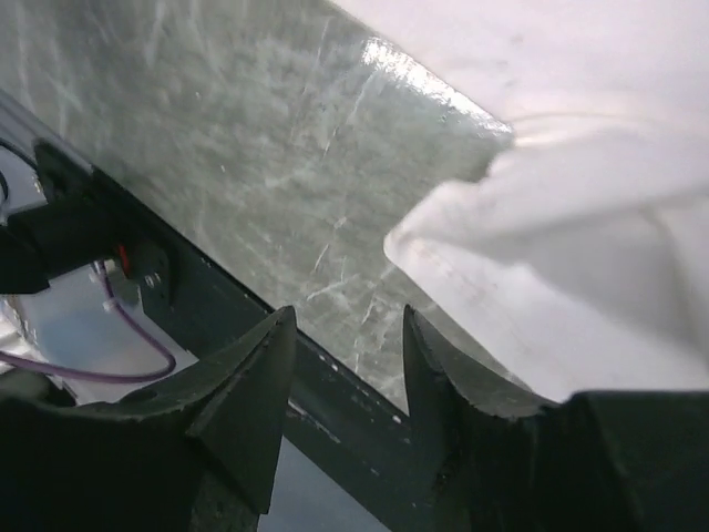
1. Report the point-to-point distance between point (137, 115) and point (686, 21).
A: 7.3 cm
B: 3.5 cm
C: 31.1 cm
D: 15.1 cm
C
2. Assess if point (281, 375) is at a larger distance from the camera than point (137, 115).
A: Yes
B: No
B
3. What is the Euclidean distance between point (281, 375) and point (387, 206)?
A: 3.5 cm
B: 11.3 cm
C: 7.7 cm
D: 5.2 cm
B
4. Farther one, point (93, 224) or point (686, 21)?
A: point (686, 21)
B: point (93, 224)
B
